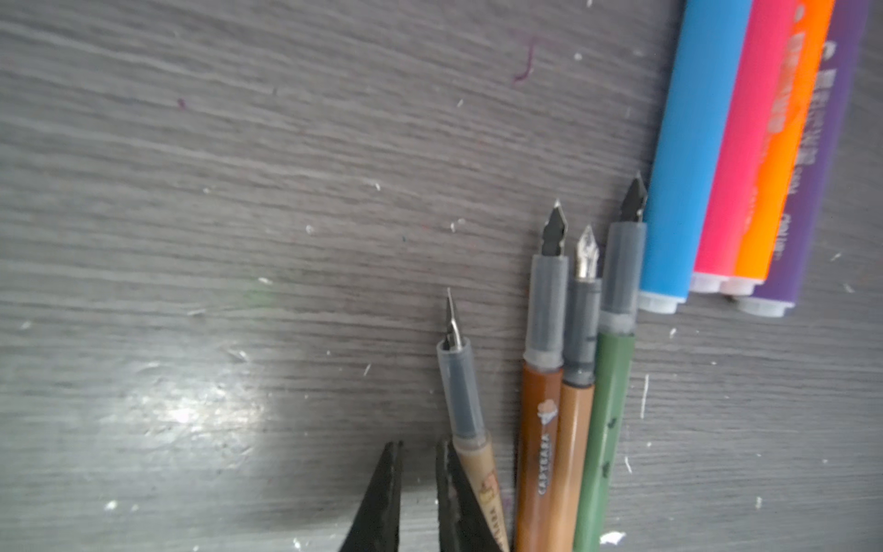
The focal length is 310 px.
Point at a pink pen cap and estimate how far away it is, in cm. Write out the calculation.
Position in the image: (771, 20)
Opposite edges: (722, 140), (762, 149)
Size in the image = √((762 - 722)² + (149 - 140)²) = 41 px
Real size ≈ 1.2 cm
Depth = focal length × real size / size in the image = 310 × 1.2 / 41 = 9.1 cm
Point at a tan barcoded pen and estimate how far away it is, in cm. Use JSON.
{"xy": [584, 294], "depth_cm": 9.3}
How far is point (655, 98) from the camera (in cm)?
10.0
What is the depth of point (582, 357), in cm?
9.5
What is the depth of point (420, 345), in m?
0.094
